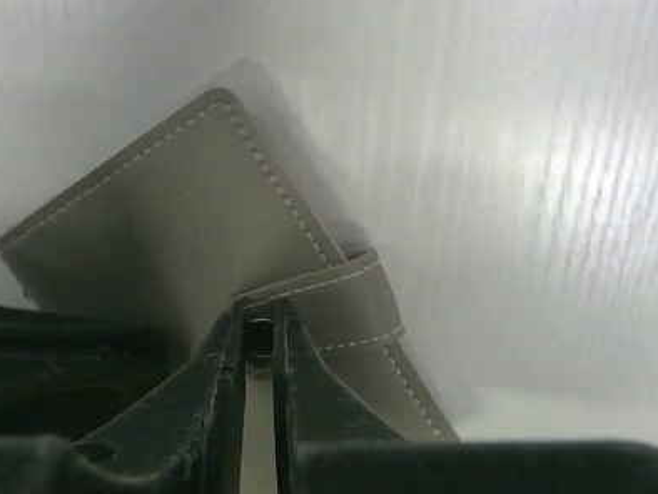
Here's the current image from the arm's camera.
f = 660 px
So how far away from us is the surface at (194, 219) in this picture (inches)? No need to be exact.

6 in

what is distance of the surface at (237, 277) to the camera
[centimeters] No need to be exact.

15 cm

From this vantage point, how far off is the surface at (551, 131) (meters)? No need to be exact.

0.14 m

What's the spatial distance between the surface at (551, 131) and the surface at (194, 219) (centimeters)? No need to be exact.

8 cm

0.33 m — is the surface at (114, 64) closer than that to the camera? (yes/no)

Yes

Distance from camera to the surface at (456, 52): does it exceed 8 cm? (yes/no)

Yes

